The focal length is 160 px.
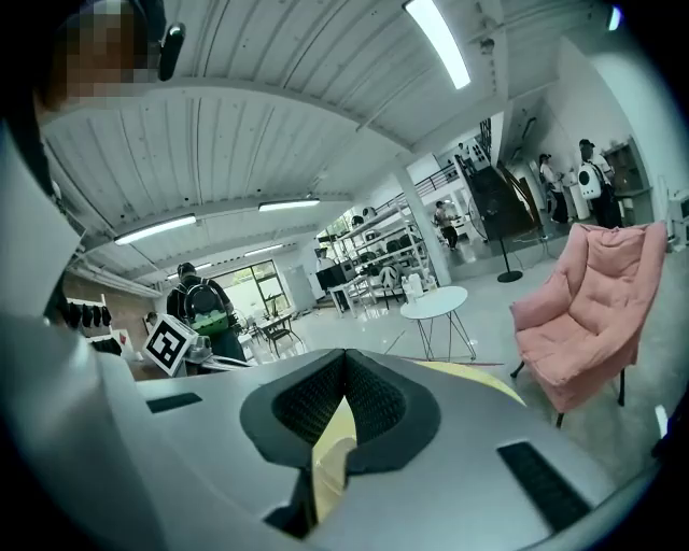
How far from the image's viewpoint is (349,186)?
3.866 metres

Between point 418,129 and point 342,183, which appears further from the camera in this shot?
point 342,183

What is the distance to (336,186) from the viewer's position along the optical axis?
3.632 m

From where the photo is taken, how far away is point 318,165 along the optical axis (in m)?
2.583

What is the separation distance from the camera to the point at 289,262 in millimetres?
5191

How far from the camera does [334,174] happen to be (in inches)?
121.59

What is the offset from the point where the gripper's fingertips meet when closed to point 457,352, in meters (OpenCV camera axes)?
(1.081, 0.733, 1.190)

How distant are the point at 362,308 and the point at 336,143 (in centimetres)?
343.3

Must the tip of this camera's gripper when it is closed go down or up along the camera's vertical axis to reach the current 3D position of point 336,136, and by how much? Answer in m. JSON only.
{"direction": "up", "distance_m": 2.044}

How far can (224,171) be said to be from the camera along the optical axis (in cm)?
175.9

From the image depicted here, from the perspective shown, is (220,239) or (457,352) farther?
(220,239)

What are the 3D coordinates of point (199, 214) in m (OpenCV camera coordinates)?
(-2.410, -0.933, 2.085)

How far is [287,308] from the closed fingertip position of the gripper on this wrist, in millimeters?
5401

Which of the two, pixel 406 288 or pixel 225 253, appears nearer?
pixel 406 288

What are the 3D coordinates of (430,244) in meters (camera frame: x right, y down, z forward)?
(1.720, -0.534, 3.078)

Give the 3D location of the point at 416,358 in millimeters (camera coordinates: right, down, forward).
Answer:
(712, 888, 1454)

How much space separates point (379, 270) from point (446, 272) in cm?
142.2

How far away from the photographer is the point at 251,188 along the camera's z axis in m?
2.435

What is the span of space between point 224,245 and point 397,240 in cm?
459.7

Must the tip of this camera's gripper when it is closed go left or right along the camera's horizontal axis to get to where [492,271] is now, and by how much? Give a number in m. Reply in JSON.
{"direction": "right", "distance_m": 2.687}

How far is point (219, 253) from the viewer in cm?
401.9

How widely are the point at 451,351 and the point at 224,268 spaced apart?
19.279ft

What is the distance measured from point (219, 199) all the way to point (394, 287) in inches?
137.31

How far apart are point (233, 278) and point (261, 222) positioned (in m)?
2.145

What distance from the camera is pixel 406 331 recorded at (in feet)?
6.753

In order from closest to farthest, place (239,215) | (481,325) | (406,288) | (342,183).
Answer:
(406,288)
(481,325)
(239,215)
(342,183)

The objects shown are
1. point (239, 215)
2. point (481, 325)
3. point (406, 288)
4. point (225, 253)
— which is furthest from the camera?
point (225, 253)
